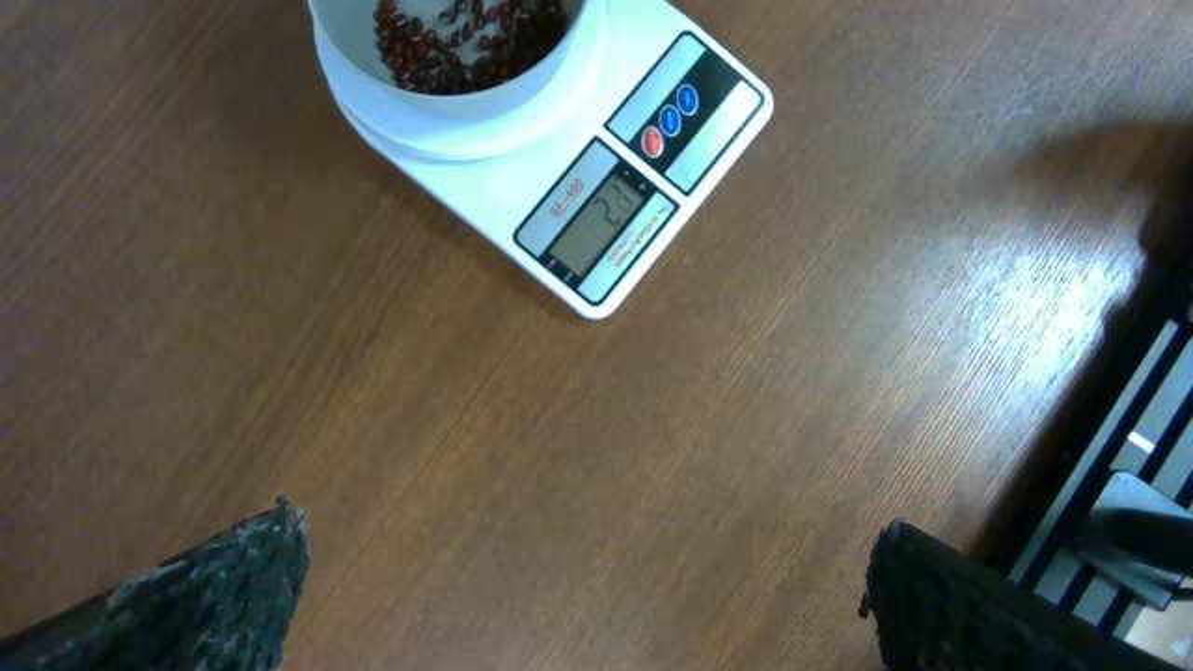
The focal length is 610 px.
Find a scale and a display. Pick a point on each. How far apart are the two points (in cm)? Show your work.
Scale: at (578, 176), depth ≈ 30.2 cm
Display: at (616, 204), depth ≈ 30.4 cm
Offset across the image ≈ 2.3 cm
Depth offset = 30.4 - 30.2 = 0.2 cm
Distance = √(offset across the image² + depth offset²) = √(2.3² + 0.2²) = 2.3 cm
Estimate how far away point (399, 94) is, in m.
0.239
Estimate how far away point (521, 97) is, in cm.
27.0
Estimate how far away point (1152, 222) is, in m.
0.322
